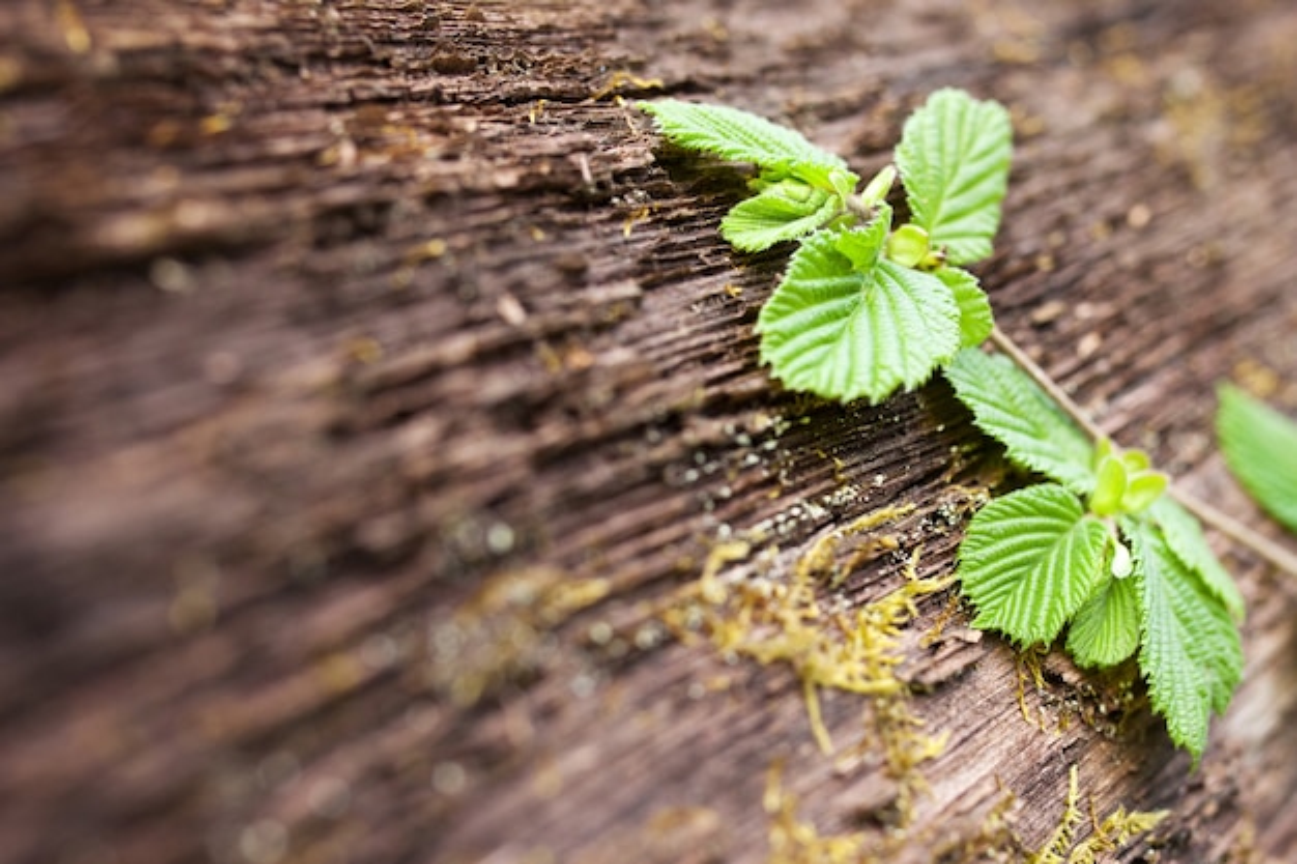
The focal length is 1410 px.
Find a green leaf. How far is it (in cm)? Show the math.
Position in the image: (1182, 641)
Endpoints: (1148, 523), (1200, 755)
Size in pixels = √((1200 - 1148)² + (755 - 523)²) = 238 px
Actual size ≈ 3.1 cm
Distance = focal length · actual size / size in pixels = 1410 · 3.1 / 238 = 18.4 cm
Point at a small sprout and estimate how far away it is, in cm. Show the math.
Position in the image: (933, 326)
Endpoints: (684, 102), (1219, 711)
Size in pixels = √((1219 - 684)² + (711 - 102)²) = 811 px
Actual size ≈ 10.3 cm
Distance = focal length · actual size / size in pixels = 1410 · 10.3 / 811 = 17.9 cm
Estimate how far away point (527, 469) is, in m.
0.149
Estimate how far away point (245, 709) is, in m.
0.132
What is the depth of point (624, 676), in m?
0.149
